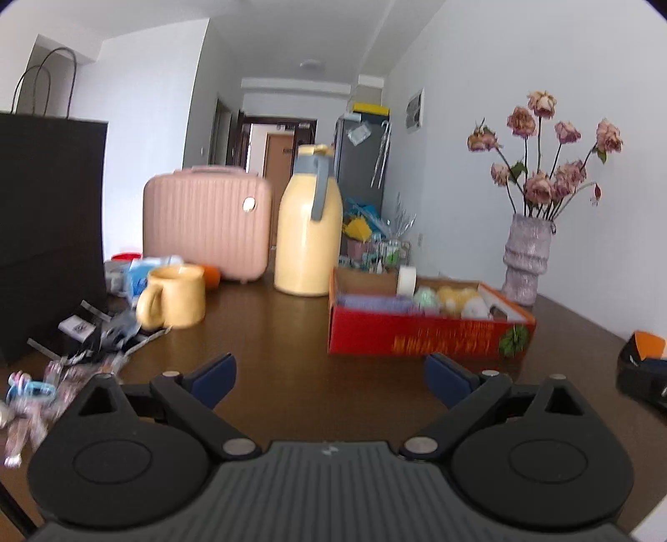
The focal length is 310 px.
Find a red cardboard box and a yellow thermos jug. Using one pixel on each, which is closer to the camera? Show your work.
Red cardboard box: pixel (421, 336), depth ≈ 40.9 cm
Yellow thermos jug: pixel (308, 223), depth ≈ 60.6 cm
Depths: 40.9 < 60.6
Closer: red cardboard box
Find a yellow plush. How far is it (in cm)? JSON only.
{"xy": [456, 297], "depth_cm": 57.7}
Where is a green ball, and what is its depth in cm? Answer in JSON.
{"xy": [425, 298], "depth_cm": 54.4}
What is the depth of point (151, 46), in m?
2.046
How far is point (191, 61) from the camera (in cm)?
217.7
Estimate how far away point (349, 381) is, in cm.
36.0
